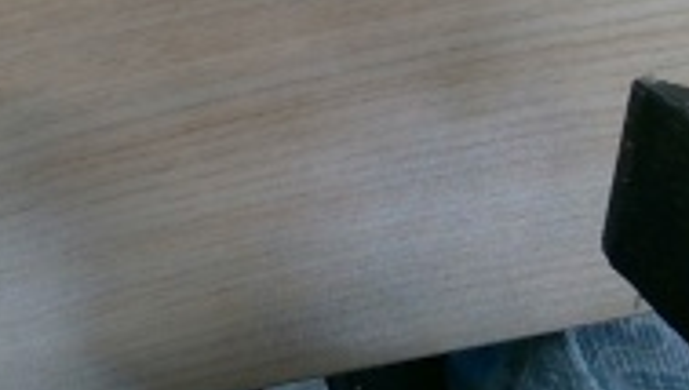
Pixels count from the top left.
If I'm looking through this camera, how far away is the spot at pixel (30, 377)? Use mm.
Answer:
125 mm
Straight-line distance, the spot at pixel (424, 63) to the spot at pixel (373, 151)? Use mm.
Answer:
15 mm
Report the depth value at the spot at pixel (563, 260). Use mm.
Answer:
136 mm
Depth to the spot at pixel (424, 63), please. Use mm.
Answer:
119 mm
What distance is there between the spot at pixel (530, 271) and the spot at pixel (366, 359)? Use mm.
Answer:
30 mm
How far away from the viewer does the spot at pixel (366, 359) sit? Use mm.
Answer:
135 mm
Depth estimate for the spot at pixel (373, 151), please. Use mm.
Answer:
123 mm
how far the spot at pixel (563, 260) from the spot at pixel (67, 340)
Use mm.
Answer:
80 mm
